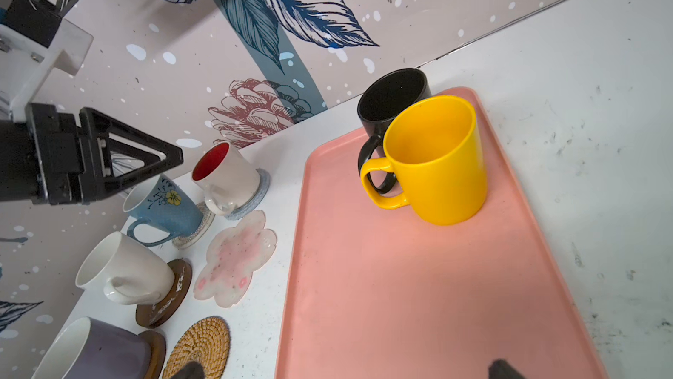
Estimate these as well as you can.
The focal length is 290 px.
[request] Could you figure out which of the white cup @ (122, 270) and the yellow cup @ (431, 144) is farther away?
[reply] white cup
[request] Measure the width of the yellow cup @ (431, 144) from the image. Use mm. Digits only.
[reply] 113
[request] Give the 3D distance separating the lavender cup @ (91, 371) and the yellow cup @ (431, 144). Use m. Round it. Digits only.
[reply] 0.45
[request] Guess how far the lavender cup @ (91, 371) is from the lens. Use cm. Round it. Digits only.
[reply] 33
